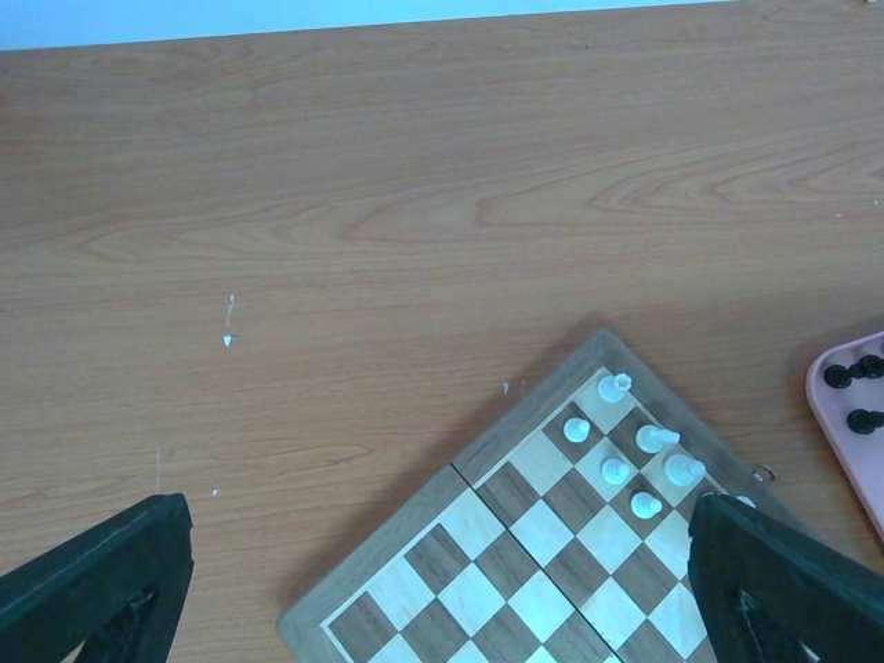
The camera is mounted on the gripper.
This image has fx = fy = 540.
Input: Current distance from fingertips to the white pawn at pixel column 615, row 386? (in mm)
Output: Approximately 291 millimeters.
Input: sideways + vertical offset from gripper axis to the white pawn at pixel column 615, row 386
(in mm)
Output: Right: 117 millimeters / down: 112 millimeters.
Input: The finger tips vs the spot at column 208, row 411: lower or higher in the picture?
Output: Lower.
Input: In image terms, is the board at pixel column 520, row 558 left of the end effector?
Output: no
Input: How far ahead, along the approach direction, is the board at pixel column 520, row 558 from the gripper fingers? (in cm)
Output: 17.0 centimeters.
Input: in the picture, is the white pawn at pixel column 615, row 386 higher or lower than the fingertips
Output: Higher.
